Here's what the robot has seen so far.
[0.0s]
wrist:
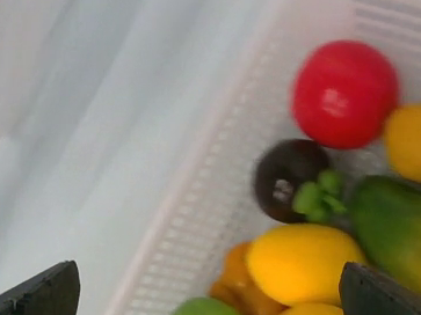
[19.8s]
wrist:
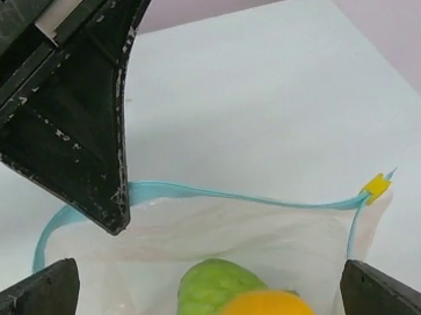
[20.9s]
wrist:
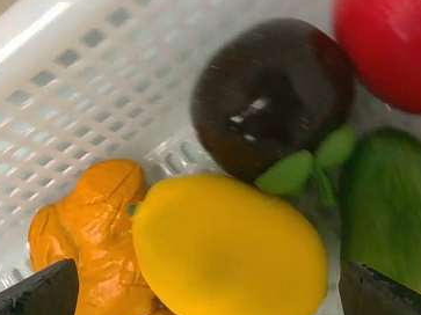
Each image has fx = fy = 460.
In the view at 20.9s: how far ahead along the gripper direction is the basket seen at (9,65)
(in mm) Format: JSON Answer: {"result_mm": 39}
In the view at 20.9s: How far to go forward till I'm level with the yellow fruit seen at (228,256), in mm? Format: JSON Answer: {"result_mm": 8}
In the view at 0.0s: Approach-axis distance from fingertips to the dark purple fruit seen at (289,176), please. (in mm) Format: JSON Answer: {"result_mm": 151}
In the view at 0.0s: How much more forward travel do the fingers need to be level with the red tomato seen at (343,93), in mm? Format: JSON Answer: {"result_mm": 178}
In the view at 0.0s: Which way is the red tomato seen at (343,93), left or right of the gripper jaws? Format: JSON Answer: {"result": "right"}
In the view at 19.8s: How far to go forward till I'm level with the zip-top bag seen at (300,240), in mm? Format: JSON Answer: {"result_mm": 206}
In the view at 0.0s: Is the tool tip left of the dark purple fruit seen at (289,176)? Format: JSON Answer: {"result": true}
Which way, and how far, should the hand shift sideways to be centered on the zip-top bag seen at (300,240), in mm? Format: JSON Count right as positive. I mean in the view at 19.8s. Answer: {"right_mm": 96}
